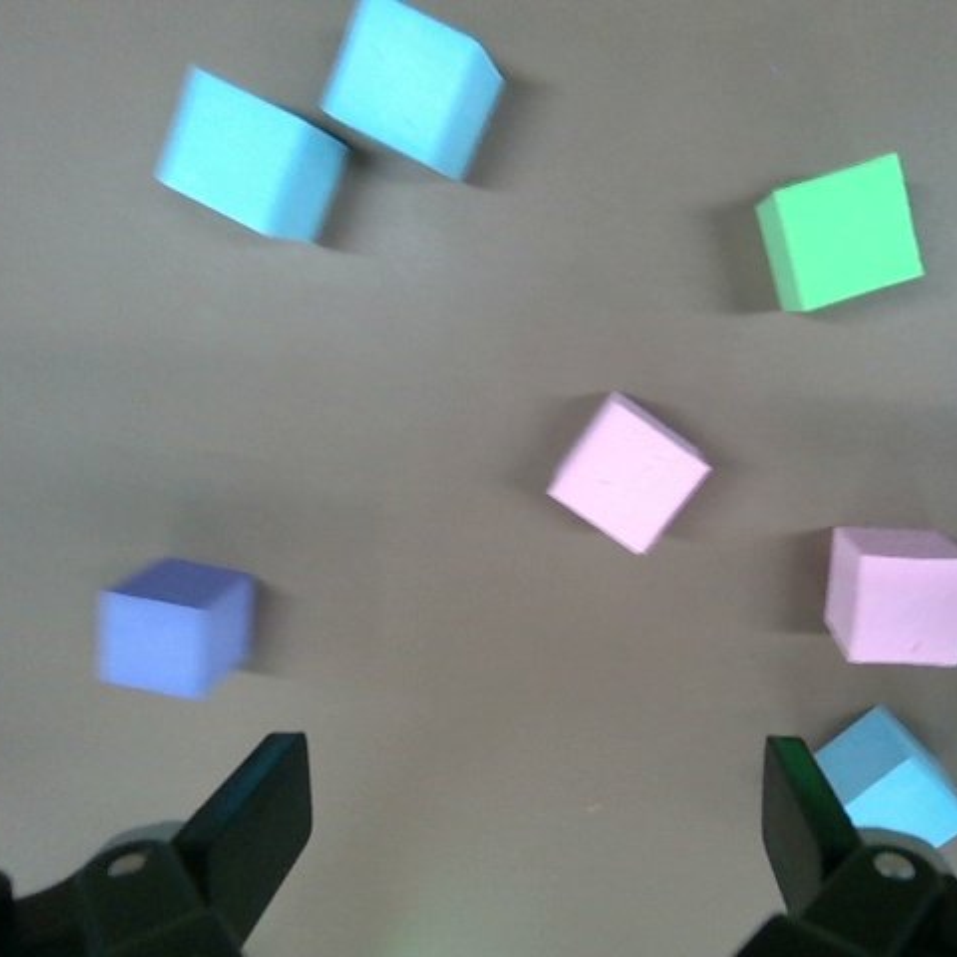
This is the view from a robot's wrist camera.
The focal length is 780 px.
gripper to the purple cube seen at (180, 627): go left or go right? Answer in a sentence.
Measured against the claw, the purple cube seen at (180, 627) lies left.
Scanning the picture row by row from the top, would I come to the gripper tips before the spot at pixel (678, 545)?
No.
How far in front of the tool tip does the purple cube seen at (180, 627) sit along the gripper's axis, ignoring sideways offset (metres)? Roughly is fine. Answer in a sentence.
The forward offset of the purple cube seen at (180, 627) from the gripper's fingertips along the approach axis is 0.28 metres.
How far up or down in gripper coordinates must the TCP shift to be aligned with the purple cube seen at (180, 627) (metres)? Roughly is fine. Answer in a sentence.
The up/down offset of the purple cube seen at (180, 627) from the tool axis, in the gripper frame, is 0.04 metres down.
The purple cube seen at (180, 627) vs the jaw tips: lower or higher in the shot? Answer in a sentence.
The purple cube seen at (180, 627) is higher in the shot.
